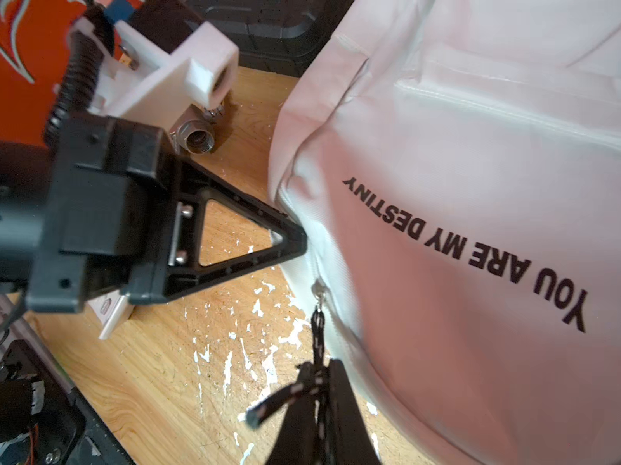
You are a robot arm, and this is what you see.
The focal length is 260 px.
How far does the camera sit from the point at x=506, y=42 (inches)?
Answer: ~8.0 inches
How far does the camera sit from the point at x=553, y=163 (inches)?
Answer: ~6.8 inches
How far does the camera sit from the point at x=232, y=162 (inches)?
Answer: ~13.6 inches
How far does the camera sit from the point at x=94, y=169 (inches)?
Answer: ~3.5 inches
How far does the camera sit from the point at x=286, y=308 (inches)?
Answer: ~10.5 inches
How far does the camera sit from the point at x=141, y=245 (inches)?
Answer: ~4.4 inches
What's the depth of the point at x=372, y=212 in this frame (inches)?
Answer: ~7.7 inches
